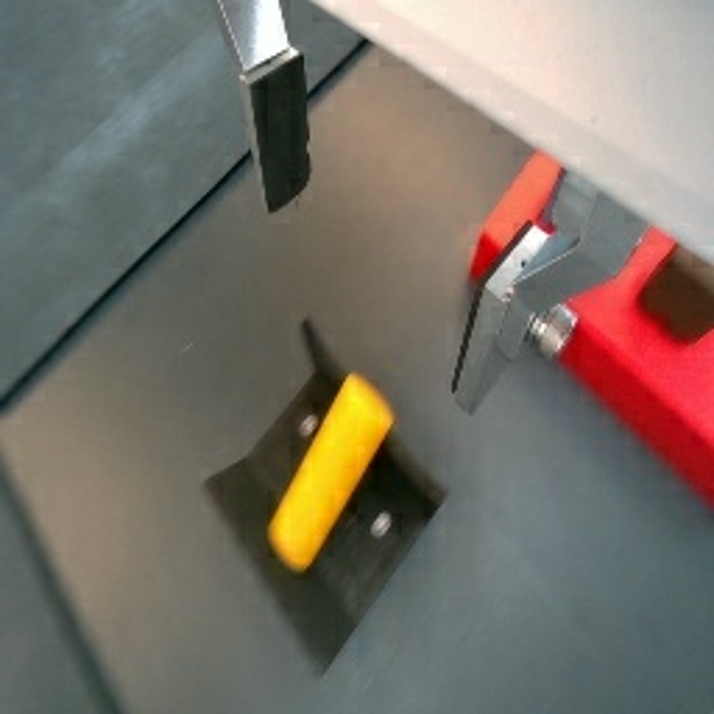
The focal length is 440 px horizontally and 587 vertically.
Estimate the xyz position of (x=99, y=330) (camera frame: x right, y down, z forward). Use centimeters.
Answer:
(-21.4, -1.7, 37.0)

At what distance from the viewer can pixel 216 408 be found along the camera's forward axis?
13.58 inches

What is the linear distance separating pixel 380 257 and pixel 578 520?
214 millimetres

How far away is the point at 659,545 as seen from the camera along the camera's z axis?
0.299m

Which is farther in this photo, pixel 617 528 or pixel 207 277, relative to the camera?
pixel 207 277

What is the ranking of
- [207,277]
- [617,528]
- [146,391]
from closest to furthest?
[617,528]
[146,391]
[207,277]

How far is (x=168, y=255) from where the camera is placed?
387mm

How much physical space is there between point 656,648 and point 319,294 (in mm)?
303

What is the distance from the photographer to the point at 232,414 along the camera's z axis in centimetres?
34.3

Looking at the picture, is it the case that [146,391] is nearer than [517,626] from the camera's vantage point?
No

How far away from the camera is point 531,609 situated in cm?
29.2

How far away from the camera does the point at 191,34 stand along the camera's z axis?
14.58 inches

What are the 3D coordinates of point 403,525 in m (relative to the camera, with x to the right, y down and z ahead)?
(0.038, 0.089, 0.306)

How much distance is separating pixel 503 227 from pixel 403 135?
0.459 ft

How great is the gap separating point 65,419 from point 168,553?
12.5 centimetres

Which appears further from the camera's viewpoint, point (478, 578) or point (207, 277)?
point (207, 277)

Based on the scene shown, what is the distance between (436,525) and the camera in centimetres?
31.1

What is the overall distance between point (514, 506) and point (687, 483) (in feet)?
0.403

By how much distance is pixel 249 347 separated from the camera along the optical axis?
1.174 feet

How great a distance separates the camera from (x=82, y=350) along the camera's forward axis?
36.6 cm

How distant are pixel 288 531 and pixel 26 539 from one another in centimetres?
20.5

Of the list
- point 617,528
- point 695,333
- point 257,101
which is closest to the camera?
point 257,101

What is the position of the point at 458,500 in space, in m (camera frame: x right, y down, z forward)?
(0.080, 0.078, 0.315)
